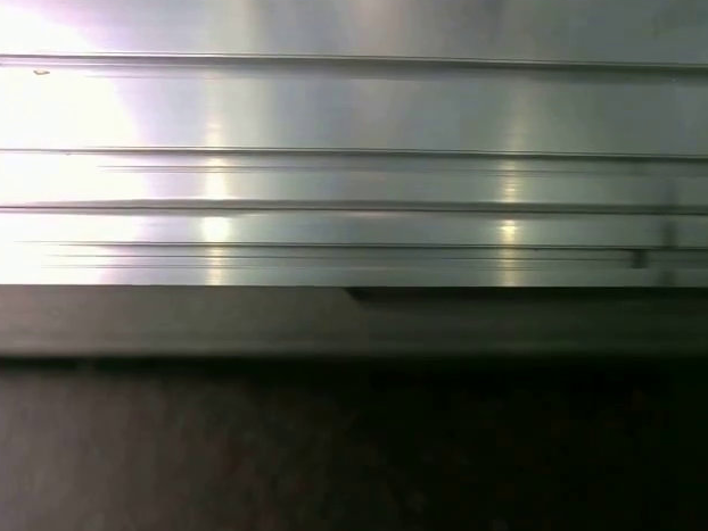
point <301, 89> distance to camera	183 mm
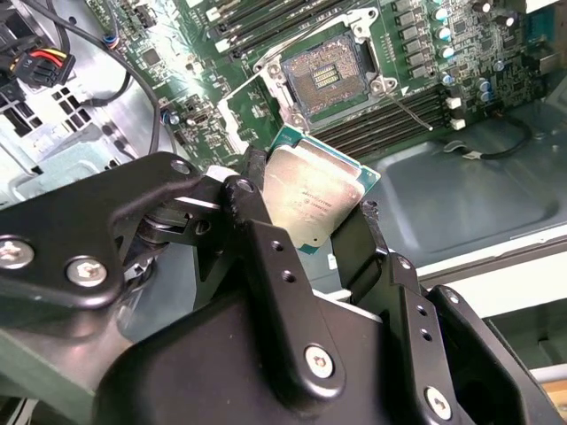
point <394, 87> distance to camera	286 mm
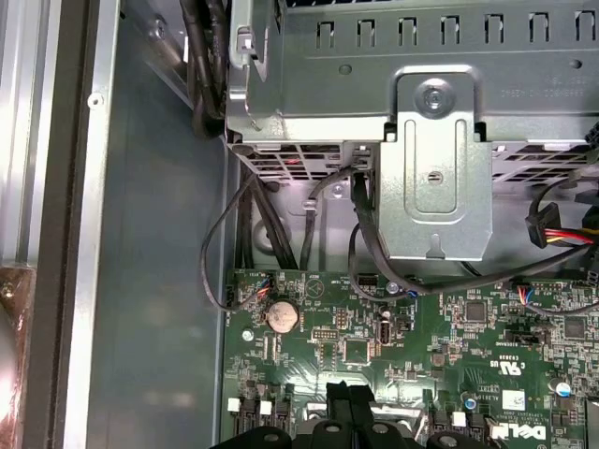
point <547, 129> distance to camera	160 mm
